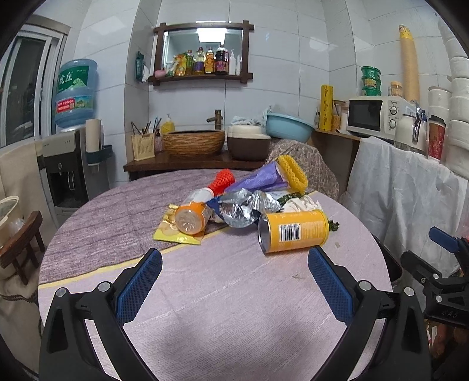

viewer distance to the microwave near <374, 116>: 0.733 metres
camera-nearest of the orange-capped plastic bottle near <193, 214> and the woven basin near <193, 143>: The orange-capped plastic bottle
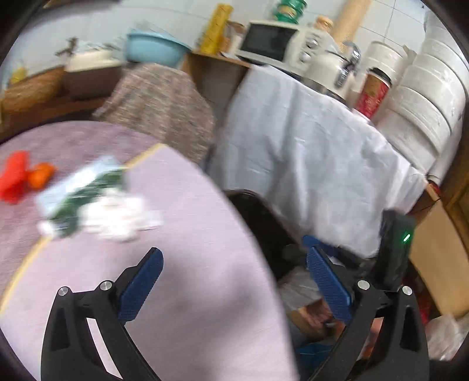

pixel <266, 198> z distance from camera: 0.658 metres
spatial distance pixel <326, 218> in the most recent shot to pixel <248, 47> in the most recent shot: 0.837 metres
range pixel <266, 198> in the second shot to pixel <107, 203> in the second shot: 0.560 metres
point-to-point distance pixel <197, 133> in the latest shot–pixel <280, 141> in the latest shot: 0.486 metres
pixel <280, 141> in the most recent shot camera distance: 0.557 metres
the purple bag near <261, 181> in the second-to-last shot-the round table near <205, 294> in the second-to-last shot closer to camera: The round table
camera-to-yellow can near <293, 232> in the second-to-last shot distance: 0.269 metres
